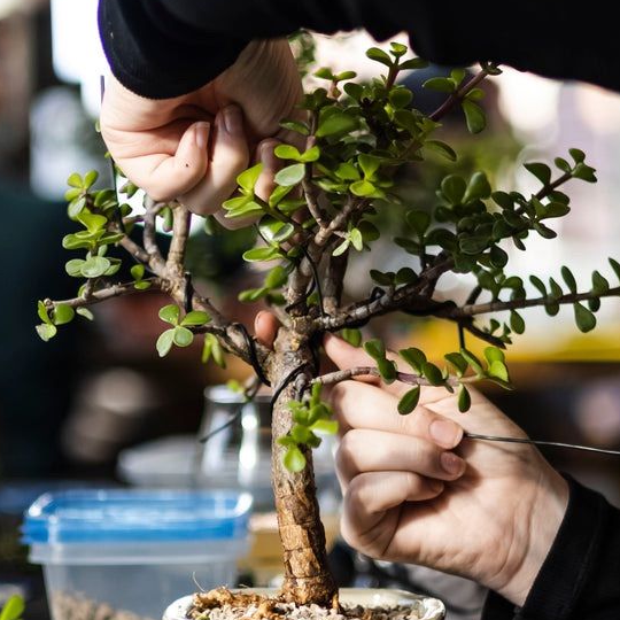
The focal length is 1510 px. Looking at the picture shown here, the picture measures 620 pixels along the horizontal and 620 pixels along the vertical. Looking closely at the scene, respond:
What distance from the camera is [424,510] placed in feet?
3.07

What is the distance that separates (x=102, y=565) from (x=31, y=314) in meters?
2.11

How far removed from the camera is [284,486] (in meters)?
0.87

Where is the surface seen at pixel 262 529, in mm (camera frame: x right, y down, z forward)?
(-43, 199, 1363)

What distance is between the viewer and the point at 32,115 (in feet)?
18.9

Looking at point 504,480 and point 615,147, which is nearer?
point 504,480

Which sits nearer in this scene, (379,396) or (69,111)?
(379,396)

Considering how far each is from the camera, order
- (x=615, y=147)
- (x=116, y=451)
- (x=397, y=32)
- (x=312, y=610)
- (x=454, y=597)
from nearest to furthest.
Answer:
(x=397, y=32)
(x=312, y=610)
(x=454, y=597)
(x=116, y=451)
(x=615, y=147)

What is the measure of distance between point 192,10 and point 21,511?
1.33 metres

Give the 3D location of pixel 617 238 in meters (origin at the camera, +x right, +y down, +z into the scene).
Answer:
(1.42, -0.33, 6.96)

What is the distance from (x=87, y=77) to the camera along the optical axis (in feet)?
19.7

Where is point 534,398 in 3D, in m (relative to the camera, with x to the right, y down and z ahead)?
(0.57, 0.22, 3.81)

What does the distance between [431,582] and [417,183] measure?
1.04 ft

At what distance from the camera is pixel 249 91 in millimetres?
856

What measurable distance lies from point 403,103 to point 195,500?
0.47 meters

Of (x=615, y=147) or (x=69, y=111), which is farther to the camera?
(x=615, y=147)

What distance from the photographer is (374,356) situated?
821mm

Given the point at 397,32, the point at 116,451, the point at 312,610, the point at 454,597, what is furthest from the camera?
the point at 116,451

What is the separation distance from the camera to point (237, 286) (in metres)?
3.35

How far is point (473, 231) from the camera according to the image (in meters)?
0.85

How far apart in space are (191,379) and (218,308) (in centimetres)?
313

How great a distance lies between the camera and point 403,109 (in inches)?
32.8

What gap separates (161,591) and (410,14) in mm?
564
